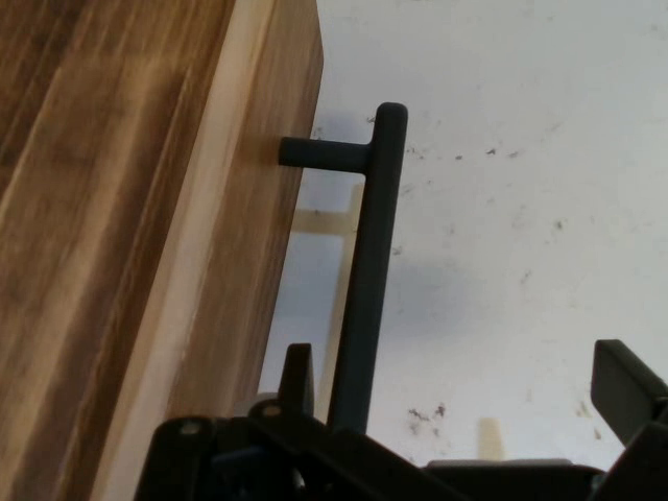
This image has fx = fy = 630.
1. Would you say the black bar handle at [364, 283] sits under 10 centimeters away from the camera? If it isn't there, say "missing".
no
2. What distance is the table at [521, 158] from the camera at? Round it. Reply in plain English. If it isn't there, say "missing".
The depth is 35 centimeters.
